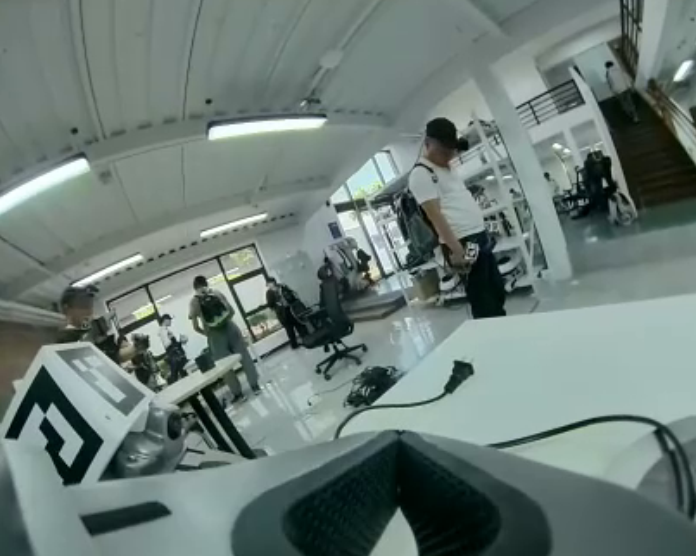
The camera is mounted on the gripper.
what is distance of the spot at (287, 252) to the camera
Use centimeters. approximately 537.5 centimeters
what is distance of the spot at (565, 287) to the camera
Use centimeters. approximately 203.2 centimeters
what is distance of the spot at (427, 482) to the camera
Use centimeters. approximately 6.8 centimeters
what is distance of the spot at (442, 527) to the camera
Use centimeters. approximately 5.7 centimeters
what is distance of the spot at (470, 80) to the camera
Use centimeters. approximately 247.7 centimeters
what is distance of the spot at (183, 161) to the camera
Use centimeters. approximately 284.6 centimeters
